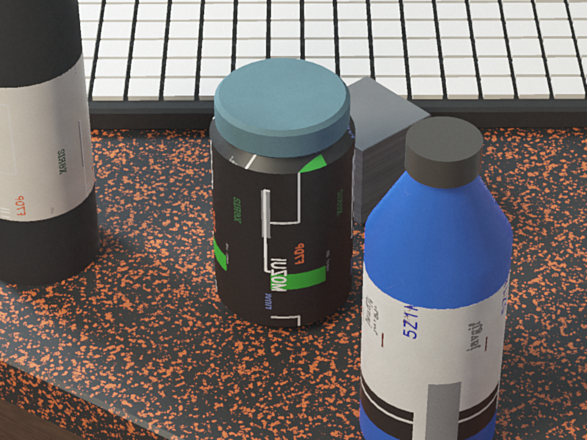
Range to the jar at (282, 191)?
0.791 m
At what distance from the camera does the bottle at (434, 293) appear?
0.715 m
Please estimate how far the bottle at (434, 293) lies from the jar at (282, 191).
0.105 m
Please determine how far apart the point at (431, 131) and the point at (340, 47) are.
0.304 m
